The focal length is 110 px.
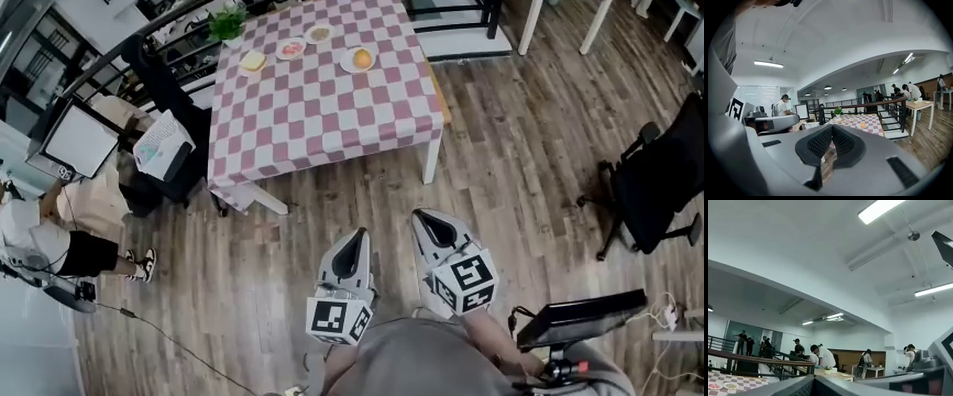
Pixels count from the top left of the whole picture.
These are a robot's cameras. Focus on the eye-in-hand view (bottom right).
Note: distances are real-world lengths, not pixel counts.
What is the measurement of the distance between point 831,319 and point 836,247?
368.3 cm

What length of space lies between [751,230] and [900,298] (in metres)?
5.092

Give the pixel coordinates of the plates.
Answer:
(713, 386)

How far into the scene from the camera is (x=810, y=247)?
247.3cm

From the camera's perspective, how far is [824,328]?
253.41 inches

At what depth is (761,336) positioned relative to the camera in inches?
207.07

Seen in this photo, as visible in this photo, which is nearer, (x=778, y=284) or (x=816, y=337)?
(x=778, y=284)

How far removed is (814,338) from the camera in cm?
628.1

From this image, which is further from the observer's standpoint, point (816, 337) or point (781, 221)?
point (816, 337)

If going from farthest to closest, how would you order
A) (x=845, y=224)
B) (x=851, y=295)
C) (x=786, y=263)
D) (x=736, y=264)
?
(x=851, y=295)
(x=845, y=224)
(x=786, y=263)
(x=736, y=264)

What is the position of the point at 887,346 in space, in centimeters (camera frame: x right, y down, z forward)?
(231.0, 182.1, 400.8)

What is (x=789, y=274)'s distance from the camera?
74.26 inches

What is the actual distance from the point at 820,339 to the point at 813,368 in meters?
4.732

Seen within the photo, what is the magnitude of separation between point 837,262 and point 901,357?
4.126m

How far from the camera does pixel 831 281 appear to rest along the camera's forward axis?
8.477 ft

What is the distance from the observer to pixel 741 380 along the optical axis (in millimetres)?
728

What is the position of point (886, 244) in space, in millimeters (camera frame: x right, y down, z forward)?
(1270, -1216, 2424)

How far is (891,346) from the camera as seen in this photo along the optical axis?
3.903 m
